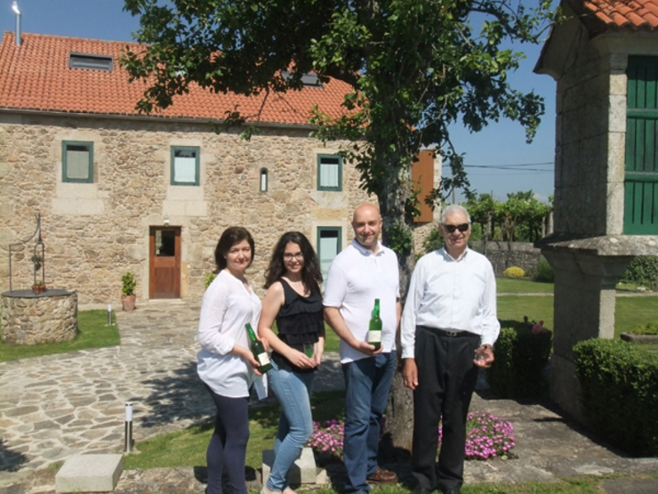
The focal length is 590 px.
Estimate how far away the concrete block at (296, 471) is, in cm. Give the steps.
Edges: (261, 466), (316, 466)
Actual size ≈ 37.6 cm
Size in pixels = 316 − 261 = 55 px
Distance = focal length × actual size / size in pixels = 590 × 37.6 / 55 = 403.3 cm
